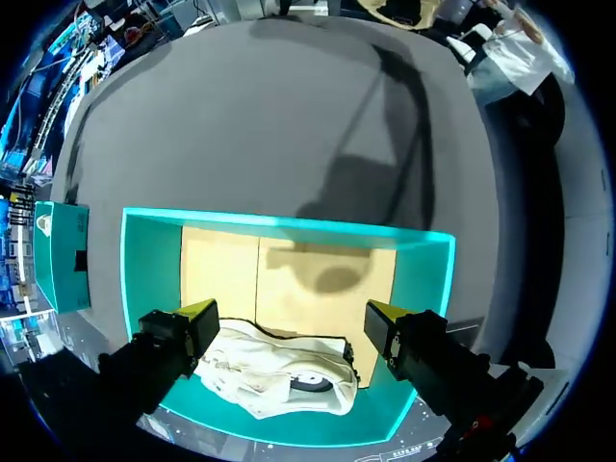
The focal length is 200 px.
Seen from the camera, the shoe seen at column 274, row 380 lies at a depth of 0.195 m.
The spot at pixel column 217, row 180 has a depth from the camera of 0.319 m.
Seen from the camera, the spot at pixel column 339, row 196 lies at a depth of 0.309 m.
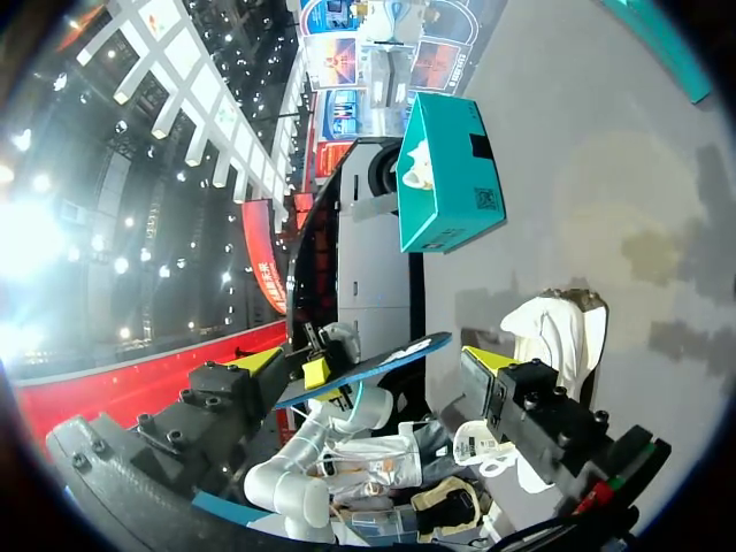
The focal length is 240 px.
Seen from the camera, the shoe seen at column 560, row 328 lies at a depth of 0.186 m.
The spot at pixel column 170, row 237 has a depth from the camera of 3.764 m.
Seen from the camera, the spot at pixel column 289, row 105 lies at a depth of 6.086 m.
